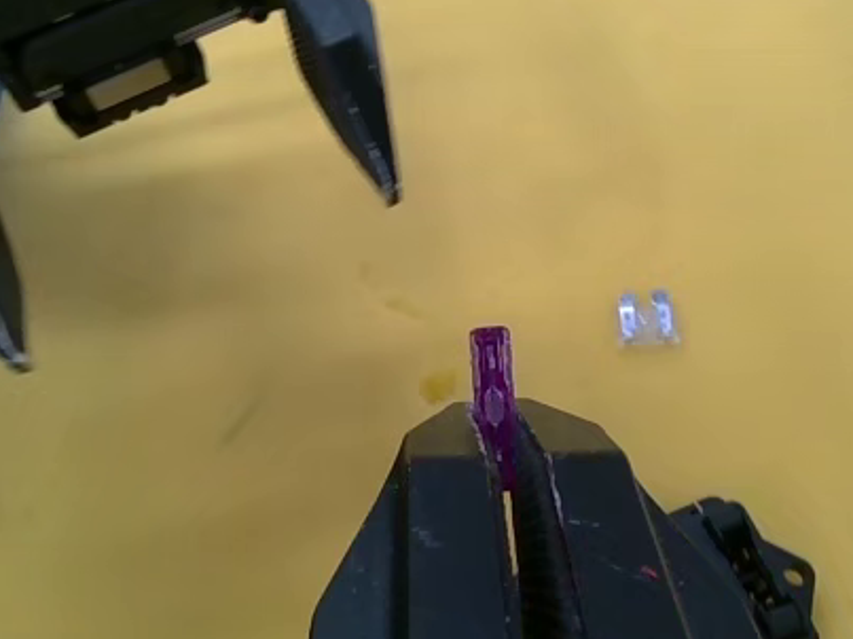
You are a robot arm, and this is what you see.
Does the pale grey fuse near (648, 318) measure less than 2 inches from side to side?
yes

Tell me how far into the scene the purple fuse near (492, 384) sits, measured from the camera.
approximately 4 inches

